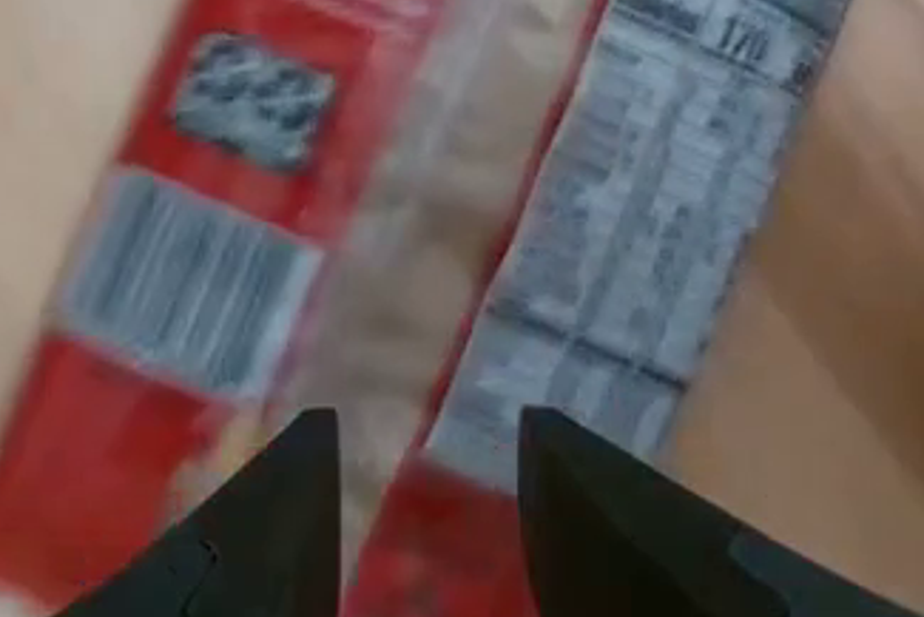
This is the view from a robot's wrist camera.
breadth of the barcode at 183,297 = 1.5 inches.
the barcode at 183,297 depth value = 5.8 inches.
